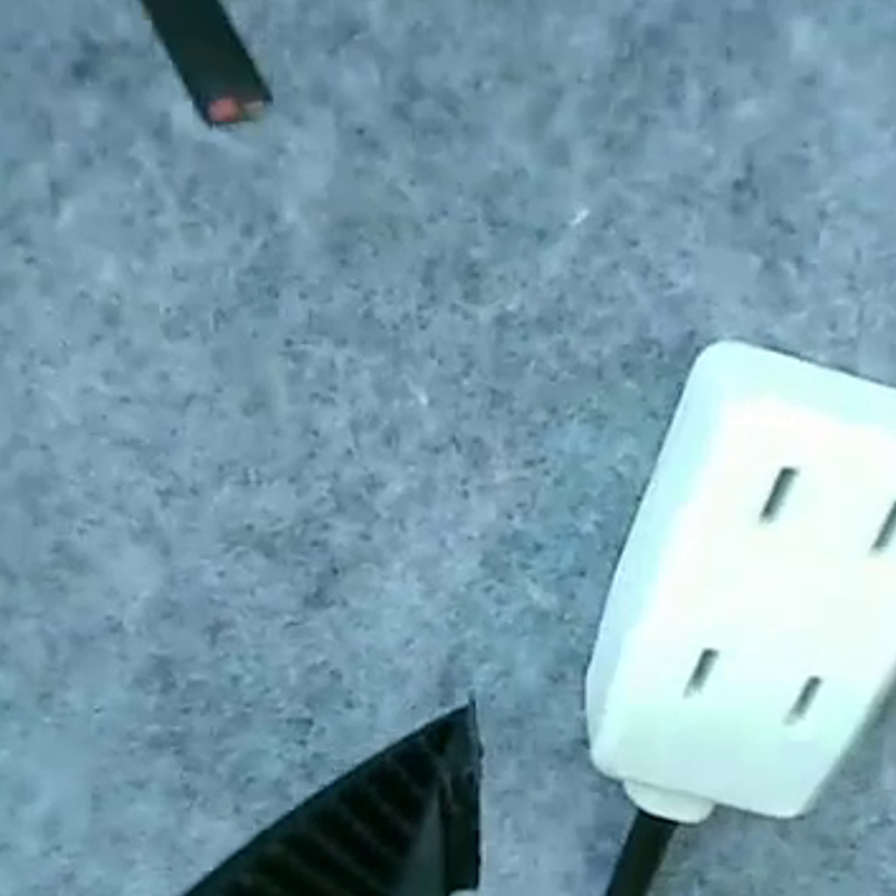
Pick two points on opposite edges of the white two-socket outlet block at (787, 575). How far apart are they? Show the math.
Real size ~ 5.4 cm
Endpoints: (695, 821), (861, 380)
Size in pixels = sqrt((861 - 695)**2 + (821 - 380)**2) = 471 px
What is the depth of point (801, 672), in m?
0.120
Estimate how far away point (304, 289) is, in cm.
12.5
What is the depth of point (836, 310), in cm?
12.5
